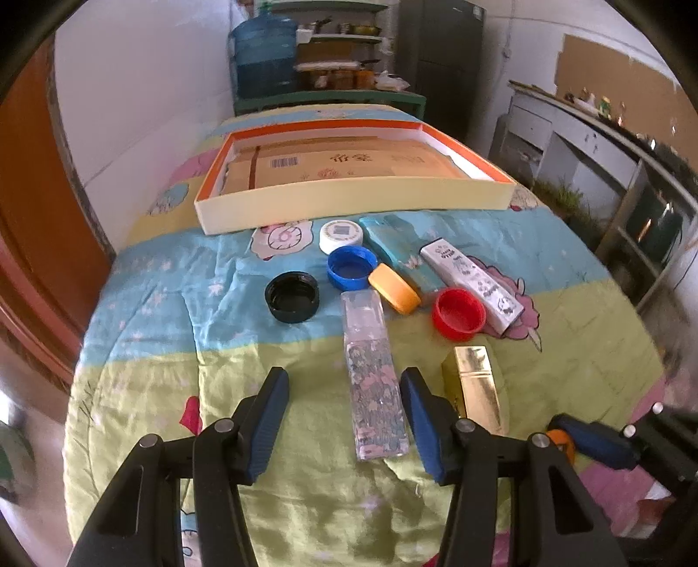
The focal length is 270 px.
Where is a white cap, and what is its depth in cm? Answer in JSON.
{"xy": [335, 233], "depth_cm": 17.6}
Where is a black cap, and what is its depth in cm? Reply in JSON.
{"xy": [292, 296], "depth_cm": 14.9}
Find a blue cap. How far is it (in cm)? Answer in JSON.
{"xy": [350, 264], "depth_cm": 16.8}
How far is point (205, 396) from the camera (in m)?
0.113
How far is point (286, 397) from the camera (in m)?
0.114
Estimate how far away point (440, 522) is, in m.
0.080
